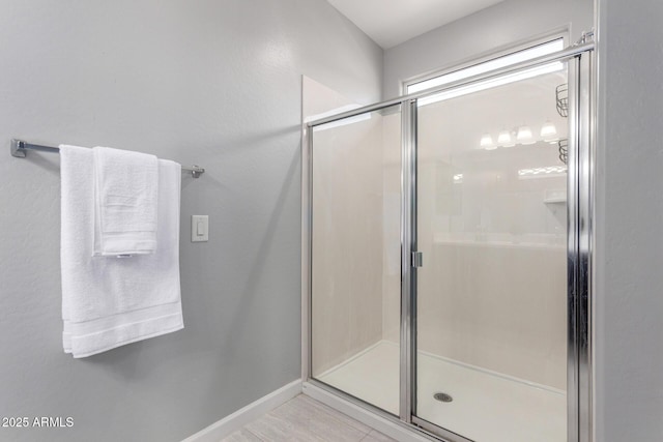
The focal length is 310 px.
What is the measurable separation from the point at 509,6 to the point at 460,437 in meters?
2.70

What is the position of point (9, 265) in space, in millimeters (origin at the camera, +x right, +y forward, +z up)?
(-1015, 971, -141)

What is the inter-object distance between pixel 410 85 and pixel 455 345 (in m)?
2.16

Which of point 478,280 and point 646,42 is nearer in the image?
point 646,42

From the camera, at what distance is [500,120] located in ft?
6.28

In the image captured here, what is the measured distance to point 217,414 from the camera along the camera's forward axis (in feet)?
4.99

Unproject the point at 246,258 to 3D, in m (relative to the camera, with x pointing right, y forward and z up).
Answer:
(-0.46, 1.64, -0.20)

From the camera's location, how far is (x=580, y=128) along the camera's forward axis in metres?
1.19

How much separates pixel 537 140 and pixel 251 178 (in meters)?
1.68

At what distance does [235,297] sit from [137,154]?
32.1 inches

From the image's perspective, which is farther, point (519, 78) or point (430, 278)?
point (430, 278)

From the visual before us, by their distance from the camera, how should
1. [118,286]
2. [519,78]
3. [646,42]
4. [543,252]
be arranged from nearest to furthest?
[646,42]
[118,286]
[519,78]
[543,252]

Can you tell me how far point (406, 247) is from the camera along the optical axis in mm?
1698

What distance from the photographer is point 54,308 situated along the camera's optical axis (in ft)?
3.48

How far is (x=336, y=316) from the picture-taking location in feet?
7.00

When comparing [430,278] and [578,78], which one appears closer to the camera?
[578,78]

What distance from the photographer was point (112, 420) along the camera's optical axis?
1185mm

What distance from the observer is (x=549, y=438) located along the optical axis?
1.48 m

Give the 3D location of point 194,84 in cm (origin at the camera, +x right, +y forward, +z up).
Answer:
(-64, 143, 63)

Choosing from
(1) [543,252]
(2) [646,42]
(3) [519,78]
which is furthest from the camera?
(1) [543,252]

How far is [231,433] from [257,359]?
1.16 feet

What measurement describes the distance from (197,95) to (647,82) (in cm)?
153

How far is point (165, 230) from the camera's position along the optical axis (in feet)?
4.09
